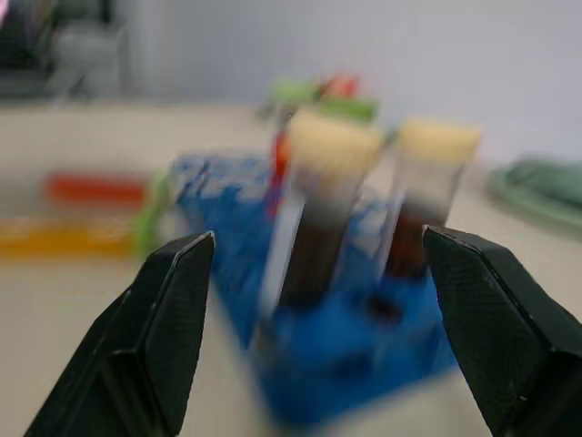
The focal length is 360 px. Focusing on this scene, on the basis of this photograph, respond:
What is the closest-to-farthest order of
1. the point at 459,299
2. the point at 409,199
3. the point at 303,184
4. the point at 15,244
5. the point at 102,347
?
the point at 102,347, the point at 459,299, the point at 303,184, the point at 409,199, the point at 15,244

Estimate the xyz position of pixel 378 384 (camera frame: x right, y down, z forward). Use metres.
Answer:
(0.043, 0.077, 0.165)

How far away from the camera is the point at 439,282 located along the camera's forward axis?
9.1 centimetres

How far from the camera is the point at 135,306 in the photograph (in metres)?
0.063

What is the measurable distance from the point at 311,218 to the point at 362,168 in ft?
0.089

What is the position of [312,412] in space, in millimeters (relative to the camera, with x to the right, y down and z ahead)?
(11, 82, 151)

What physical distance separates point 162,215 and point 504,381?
0.286m

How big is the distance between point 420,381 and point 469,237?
11.6cm

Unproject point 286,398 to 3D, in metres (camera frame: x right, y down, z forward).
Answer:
(0.000, 0.078, 0.154)

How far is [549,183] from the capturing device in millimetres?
389

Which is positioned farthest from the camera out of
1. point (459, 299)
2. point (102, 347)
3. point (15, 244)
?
point (15, 244)

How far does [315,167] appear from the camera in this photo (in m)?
0.129

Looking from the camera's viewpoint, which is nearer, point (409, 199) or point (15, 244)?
point (409, 199)

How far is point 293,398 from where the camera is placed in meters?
0.154

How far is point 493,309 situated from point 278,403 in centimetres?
11.4

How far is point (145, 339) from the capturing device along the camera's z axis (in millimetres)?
58

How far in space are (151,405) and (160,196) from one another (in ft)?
0.864

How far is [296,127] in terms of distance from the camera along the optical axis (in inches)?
5.16

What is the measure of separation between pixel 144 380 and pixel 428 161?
13.7cm

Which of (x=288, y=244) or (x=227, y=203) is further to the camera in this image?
(x=227, y=203)

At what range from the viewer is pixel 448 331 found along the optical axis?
0.085 m

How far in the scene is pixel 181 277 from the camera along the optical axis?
74mm
